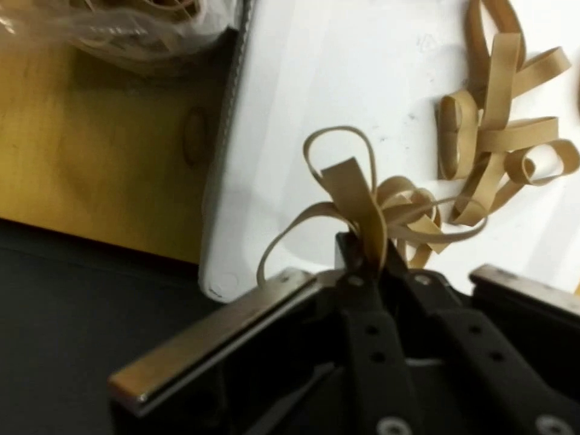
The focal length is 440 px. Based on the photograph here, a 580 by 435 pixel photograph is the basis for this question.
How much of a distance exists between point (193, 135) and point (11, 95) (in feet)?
0.529

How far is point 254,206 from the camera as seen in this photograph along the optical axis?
0.931 feet

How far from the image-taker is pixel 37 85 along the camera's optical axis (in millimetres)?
395

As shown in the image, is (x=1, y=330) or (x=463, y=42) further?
(x=1, y=330)

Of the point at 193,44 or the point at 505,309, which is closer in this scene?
the point at 505,309

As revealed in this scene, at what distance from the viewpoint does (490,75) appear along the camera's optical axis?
250mm

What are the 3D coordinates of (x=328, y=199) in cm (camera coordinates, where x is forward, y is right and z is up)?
(28.8, 2.5, 1.2)

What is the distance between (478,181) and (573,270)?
115 mm

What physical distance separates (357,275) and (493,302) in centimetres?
3.8

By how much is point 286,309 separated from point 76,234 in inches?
15.28

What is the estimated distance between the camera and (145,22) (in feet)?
0.852

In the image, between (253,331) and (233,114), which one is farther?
(233,114)

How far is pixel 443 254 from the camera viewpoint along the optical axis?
307 mm

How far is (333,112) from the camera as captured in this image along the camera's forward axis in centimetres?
27.0

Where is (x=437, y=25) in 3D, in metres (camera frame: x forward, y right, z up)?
(0.260, 0.087, 0.113)

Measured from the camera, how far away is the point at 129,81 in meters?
0.401

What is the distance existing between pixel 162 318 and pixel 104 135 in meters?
0.188

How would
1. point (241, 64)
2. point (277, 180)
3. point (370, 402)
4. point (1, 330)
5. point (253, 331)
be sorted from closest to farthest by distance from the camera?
point (370, 402), point (253, 331), point (241, 64), point (277, 180), point (1, 330)

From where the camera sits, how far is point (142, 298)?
0.458 m

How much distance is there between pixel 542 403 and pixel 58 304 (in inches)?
17.61

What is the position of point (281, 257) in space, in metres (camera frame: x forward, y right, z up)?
(0.297, -0.006, -0.026)

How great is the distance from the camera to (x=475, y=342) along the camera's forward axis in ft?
0.300

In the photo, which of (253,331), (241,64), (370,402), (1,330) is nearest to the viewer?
(370,402)
